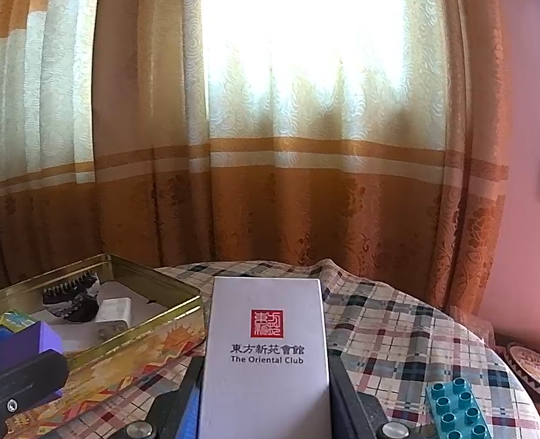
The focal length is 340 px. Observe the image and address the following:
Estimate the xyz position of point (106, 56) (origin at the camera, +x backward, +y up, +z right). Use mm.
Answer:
(-715, 431, -400)

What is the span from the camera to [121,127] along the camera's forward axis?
762 millimetres

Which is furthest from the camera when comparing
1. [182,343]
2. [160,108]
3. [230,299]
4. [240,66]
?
[160,108]

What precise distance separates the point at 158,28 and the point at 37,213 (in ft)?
2.566

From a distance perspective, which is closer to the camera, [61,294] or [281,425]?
[281,425]

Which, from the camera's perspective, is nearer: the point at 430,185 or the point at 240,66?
the point at 430,185

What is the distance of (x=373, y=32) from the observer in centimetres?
60.6

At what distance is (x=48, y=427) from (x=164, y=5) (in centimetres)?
93.3

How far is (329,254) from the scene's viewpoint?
0.724 meters

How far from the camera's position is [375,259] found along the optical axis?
71.4 centimetres

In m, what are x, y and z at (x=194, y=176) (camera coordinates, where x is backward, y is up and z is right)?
(-0.778, 0.103, -0.175)

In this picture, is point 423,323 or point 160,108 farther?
point 160,108

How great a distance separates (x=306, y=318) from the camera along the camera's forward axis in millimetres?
111

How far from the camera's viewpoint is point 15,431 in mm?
150

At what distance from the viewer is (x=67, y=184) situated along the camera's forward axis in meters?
0.966

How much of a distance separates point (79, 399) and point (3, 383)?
5.56 inches

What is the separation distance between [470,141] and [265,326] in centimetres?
60.2

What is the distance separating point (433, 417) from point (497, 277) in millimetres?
680

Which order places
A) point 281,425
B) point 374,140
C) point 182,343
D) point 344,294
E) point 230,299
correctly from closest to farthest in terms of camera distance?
point 281,425 → point 230,299 → point 182,343 → point 344,294 → point 374,140

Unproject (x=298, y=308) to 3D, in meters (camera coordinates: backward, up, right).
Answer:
(-0.114, -0.031, 0.010)

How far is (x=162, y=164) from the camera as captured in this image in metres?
0.826

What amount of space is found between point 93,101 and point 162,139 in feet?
0.697

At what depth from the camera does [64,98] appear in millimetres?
935
